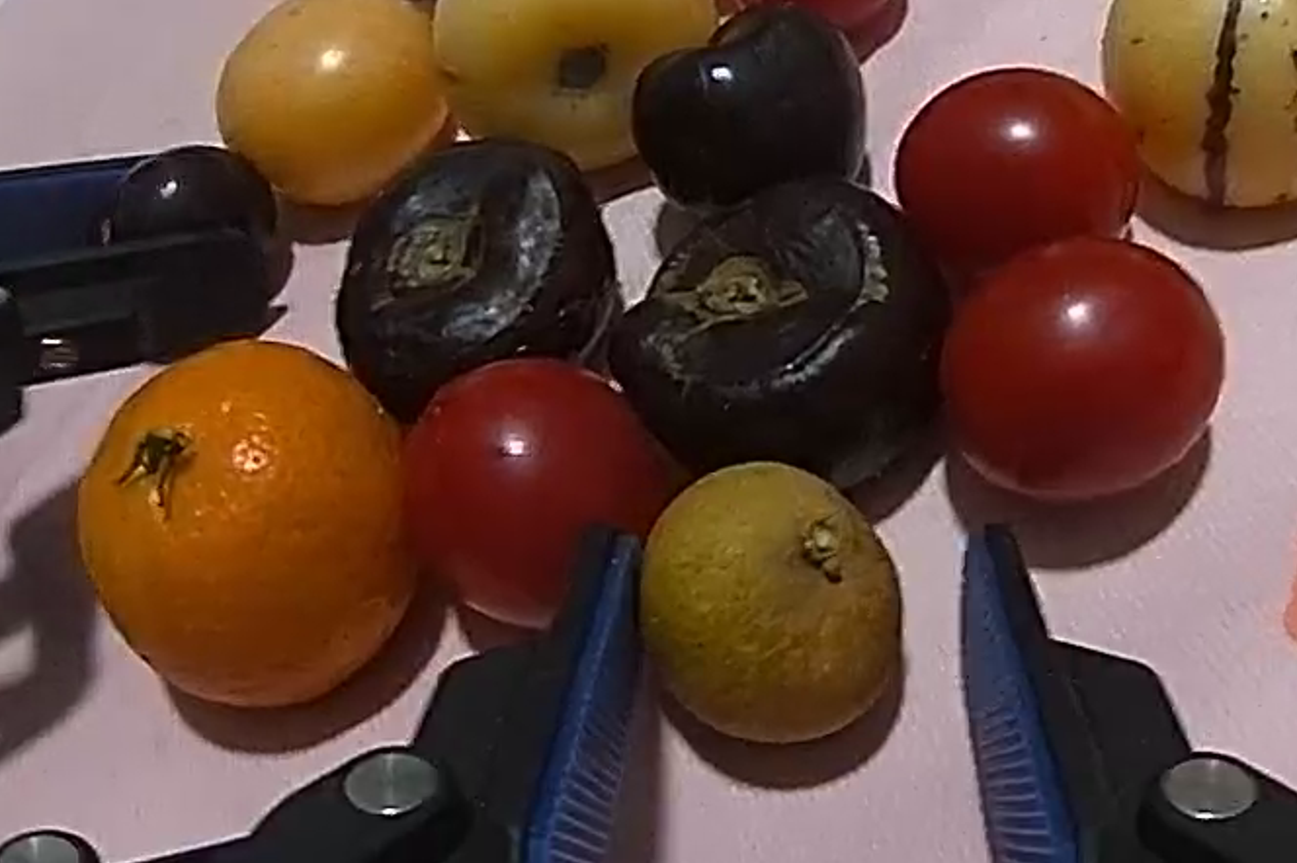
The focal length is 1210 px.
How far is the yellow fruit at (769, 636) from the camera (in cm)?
12.1
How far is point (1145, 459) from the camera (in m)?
0.12
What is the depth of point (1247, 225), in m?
0.15
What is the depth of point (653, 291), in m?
0.14
